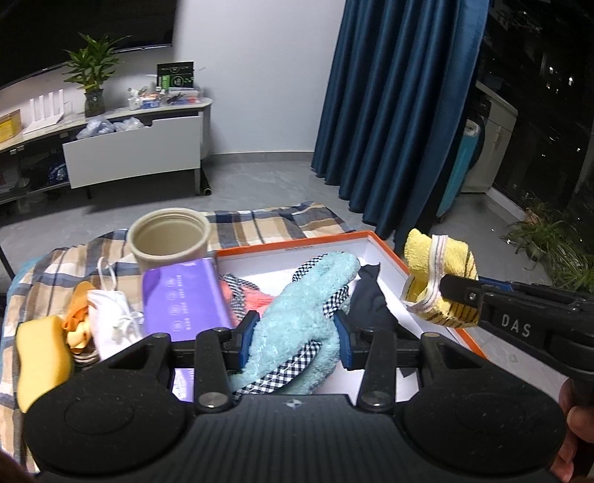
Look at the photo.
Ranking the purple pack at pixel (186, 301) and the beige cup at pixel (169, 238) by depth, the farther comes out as the beige cup.
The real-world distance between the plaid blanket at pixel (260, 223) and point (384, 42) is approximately 1.145 m.
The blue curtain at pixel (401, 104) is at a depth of 0.964 m.
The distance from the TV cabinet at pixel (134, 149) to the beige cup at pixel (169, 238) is 0.925 m.
